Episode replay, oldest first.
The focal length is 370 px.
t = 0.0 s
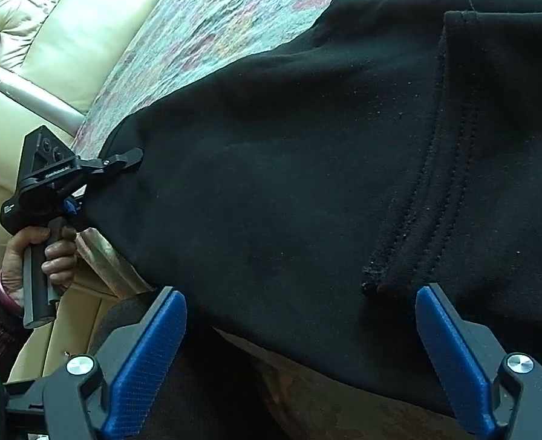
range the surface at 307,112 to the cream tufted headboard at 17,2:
1.155 m
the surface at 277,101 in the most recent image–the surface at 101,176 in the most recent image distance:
0.222 m
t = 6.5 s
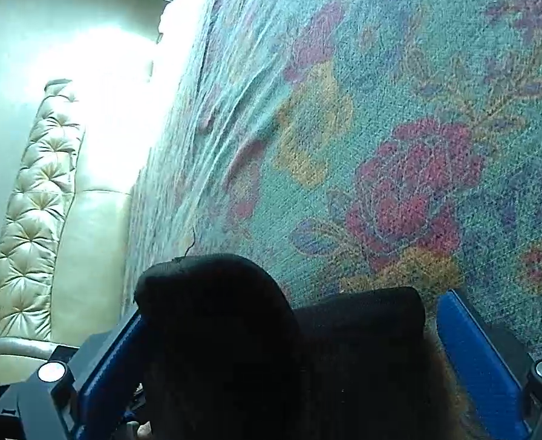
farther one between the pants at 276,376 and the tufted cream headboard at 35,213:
the tufted cream headboard
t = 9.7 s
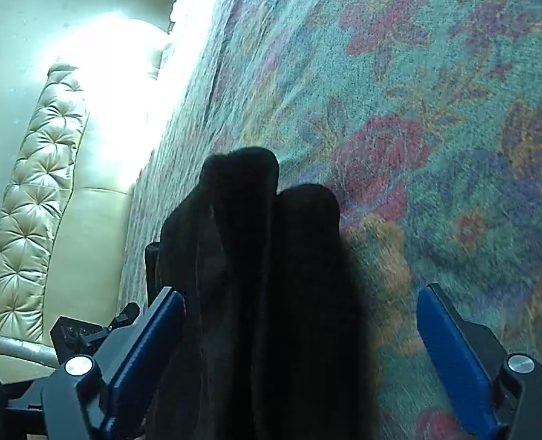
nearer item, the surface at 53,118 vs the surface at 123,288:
the surface at 123,288
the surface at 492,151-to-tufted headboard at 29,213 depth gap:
1.150 m
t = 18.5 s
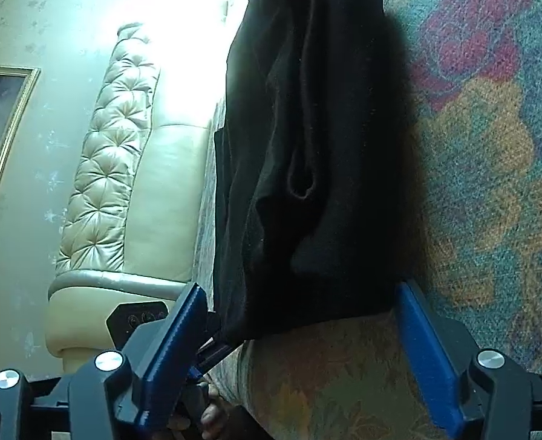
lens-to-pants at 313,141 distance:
0.135 m
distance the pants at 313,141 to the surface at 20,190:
1.910 m
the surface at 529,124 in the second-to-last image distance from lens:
0.091 m
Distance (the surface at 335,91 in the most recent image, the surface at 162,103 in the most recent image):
1.532 m
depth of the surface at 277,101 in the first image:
0.258 m
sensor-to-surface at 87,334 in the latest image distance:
1.164 m
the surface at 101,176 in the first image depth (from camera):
0.371 m
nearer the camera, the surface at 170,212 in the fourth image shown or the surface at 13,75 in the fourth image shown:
the surface at 170,212 in the fourth image shown
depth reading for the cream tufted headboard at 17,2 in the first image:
0.803 m
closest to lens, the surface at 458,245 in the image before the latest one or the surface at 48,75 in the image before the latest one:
the surface at 458,245 in the image before the latest one
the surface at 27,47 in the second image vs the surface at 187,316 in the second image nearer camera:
the surface at 187,316 in the second image
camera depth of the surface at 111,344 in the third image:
0.090 m
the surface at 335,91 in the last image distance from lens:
0.138 m
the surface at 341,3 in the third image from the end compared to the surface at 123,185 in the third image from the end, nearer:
the surface at 341,3 in the third image from the end
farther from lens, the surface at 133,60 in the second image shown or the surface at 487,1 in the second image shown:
the surface at 133,60 in the second image shown
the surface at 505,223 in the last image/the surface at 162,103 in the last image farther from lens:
the surface at 162,103 in the last image
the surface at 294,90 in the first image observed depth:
0.246 m
